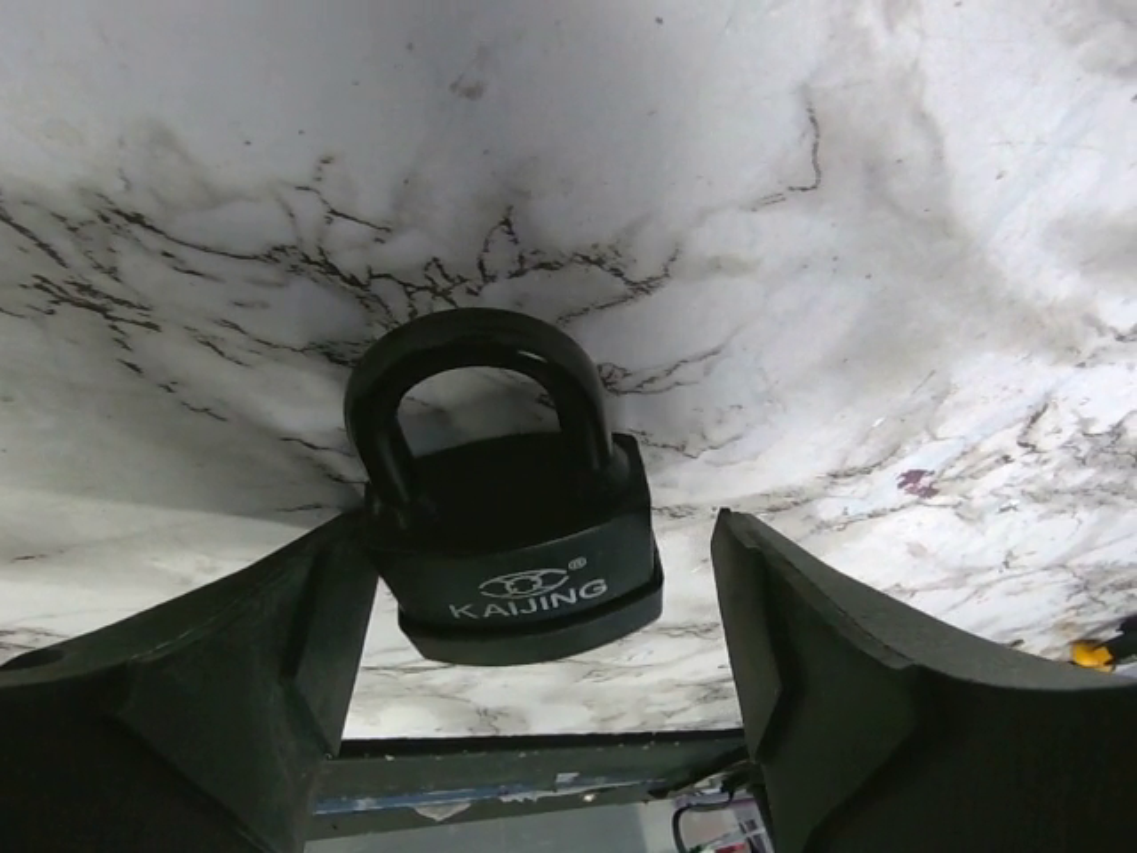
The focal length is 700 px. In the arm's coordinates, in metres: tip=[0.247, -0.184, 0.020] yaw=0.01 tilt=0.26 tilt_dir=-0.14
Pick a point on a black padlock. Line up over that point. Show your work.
Black padlock: pixel (516, 551)
Going straight down, the gripper lands at: (542, 523)
Gap right in the image ≈ -0.008 m
Gap up in the image ≈ 0.021 m, after correcting for the viewing angle (in raw pixels, the point is below the landing spot)
Image right, in the arm's axes = (cos(yaw), sin(yaw)) = (cos(0.01), sin(0.01)) = (1.000, 0.010)
Image up, in the arm's axes = (-sin(yaw), cos(yaw)) = (-0.010, 1.000)
Move = gap right * image right + gap up * image up = -0.008 * (1.000, 0.010) + 0.021 * (-0.010, 1.000) = (-0.008, 0.021) m
Target = tip + move = (0.247, -0.184) + (-0.008, 0.021) = (0.239, -0.163) m
Distance to move = sqrt((-0.008)^2 + 0.021^2) = 0.022 m
Lined up before moving (within 0.02 m)? 0.022 >= 0.02, so no
